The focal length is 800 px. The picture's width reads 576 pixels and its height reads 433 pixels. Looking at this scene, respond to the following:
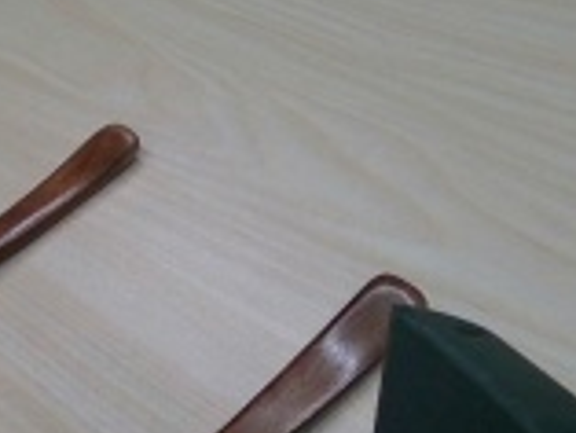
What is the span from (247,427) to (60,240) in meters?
0.083

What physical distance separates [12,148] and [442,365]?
193mm

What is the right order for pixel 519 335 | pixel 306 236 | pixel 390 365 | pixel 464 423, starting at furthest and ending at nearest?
pixel 306 236
pixel 519 335
pixel 390 365
pixel 464 423

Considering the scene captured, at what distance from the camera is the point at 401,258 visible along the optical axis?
22.1 cm

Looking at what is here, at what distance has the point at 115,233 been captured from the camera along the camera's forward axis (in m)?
0.227

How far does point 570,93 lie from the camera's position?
266mm

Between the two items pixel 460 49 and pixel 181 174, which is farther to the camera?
pixel 460 49

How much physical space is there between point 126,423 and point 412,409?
10.4 cm

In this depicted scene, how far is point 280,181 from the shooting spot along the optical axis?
241 mm

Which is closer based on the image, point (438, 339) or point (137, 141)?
point (438, 339)

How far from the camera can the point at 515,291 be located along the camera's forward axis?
0.706 feet

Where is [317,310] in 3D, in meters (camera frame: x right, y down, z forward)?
(0.007, 0.024, 0.210)

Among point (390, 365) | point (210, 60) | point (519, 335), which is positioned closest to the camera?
point (390, 365)

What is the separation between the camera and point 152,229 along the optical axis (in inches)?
8.97

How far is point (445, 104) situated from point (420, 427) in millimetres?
179

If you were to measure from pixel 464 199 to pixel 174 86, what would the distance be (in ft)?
0.327

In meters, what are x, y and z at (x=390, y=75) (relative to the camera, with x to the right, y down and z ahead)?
(0.030, -0.044, 0.273)

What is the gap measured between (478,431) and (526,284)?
0.136m

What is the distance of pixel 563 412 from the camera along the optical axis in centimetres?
8.2

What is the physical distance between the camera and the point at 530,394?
0.085 metres

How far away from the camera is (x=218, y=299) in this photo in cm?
21.1

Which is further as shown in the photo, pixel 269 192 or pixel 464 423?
pixel 269 192

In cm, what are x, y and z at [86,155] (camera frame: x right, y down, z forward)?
(-6.1, -1.9, 23.9)
